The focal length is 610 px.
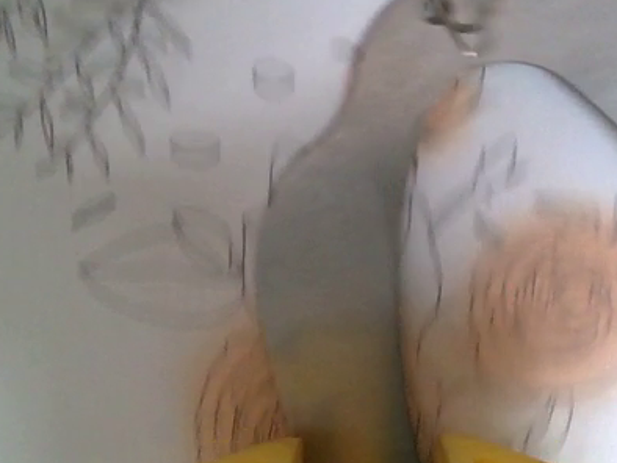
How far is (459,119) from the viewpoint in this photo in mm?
87

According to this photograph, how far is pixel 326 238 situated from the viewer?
9.2cm

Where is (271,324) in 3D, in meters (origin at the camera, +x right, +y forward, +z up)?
(-0.006, 0.095, -0.014)

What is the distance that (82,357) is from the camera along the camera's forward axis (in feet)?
0.329

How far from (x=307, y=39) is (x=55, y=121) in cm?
4.1

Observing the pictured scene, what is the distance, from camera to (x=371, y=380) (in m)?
0.093

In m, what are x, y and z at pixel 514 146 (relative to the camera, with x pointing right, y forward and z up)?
(0.030, 0.087, 0.012)

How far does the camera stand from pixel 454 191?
0.290 feet

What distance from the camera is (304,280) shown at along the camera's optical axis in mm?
93

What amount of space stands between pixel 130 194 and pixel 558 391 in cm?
7.2

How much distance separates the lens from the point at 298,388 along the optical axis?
9.5 centimetres

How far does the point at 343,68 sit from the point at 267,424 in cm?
5.6

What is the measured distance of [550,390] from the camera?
89mm

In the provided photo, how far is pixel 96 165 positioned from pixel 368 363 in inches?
2.04

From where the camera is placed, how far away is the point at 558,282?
8.7 centimetres

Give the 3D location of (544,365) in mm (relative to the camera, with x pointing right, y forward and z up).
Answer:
(36, 89, -20)
